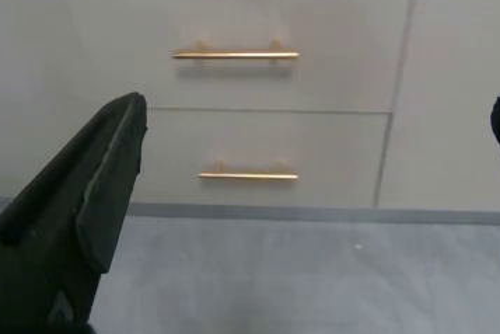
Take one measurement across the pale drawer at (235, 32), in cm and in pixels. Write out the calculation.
True size ~ 39.7 cm
Opposite edges: (78, 31), (401, 34)
Size in pixels = sqrt((401 - 78)**2 + (34 - 31)**2) = 323 px
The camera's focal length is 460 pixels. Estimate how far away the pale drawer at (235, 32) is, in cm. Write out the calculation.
Depth = focal length * true size / size in pixels = 460 * 39.7 / 323 = 56.5 cm
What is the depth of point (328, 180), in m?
0.75
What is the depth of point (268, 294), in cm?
76.4
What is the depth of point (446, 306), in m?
0.74
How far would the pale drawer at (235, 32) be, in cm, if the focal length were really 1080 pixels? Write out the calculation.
Depth = focal length * true size / size in pixels = 1080 * 39.7 / 323 = 132.7 cm
